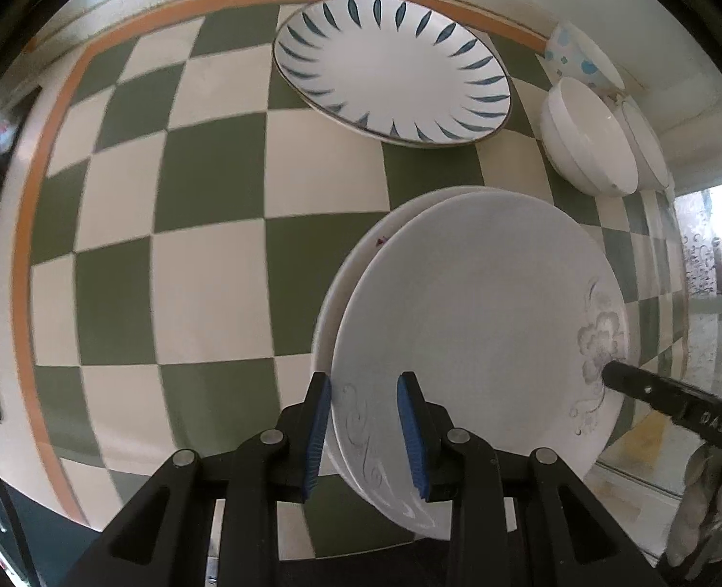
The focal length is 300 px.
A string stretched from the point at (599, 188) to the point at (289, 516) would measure 399 mm.
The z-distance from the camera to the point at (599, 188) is 208 mm.
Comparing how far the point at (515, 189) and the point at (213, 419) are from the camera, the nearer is the point at (213, 419).
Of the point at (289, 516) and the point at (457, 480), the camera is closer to the point at (457, 480).
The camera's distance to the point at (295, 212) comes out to 190 mm.
